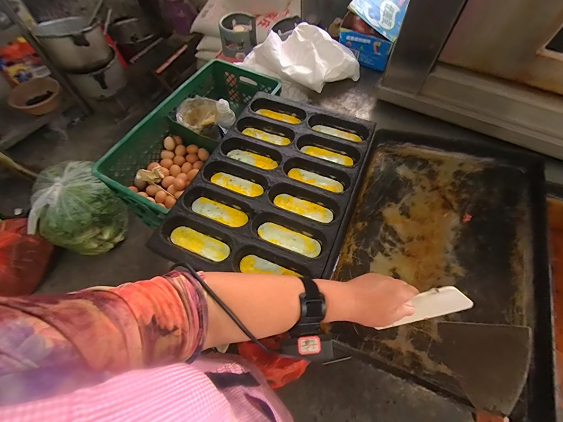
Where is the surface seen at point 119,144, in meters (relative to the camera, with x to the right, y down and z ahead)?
(-0.504, -0.207, 0.821)

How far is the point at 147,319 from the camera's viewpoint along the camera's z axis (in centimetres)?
24.2

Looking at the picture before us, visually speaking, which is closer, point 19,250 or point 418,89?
point 418,89

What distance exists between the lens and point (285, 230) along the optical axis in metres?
0.65

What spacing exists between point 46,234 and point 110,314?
138.4cm

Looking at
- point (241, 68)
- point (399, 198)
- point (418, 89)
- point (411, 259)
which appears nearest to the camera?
point (411, 259)

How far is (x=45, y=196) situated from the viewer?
1.15 meters

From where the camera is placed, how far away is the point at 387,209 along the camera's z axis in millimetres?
682

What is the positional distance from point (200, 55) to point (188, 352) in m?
2.12

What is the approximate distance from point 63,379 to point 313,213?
569 millimetres

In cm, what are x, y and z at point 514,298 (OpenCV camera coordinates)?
(46.8, 17.5, 52.9)

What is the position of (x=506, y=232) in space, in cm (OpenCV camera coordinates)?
(51.9, 5.0, 60.7)

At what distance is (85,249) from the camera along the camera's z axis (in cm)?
129.8

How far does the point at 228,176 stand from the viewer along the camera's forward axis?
0.74 meters

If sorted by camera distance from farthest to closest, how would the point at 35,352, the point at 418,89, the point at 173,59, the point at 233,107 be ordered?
the point at 173,59, the point at 233,107, the point at 418,89, the point at 35,352

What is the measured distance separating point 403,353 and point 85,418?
1.714 feet

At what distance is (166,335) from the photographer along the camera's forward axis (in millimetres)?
251

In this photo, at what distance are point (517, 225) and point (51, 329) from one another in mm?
828

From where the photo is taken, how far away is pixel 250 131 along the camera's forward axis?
83.9cm

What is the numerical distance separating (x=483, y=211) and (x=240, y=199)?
60.1 cm

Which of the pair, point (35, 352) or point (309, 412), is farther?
point (309, 412)

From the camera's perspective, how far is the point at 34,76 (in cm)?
151.2
